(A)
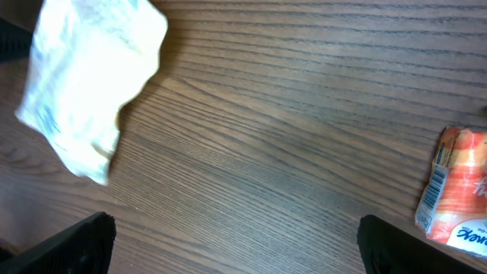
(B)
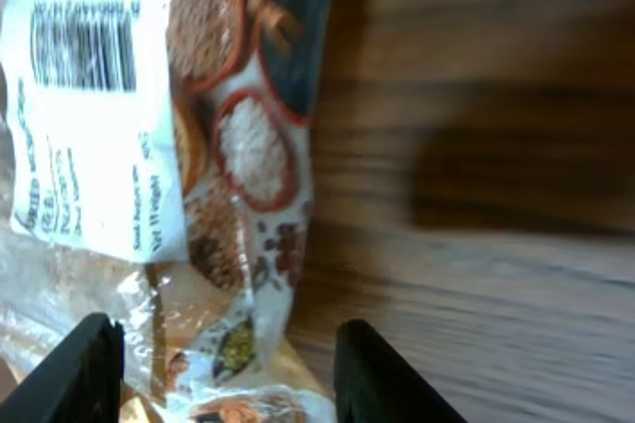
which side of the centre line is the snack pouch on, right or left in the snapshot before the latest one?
right
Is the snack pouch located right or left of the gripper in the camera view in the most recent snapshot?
left
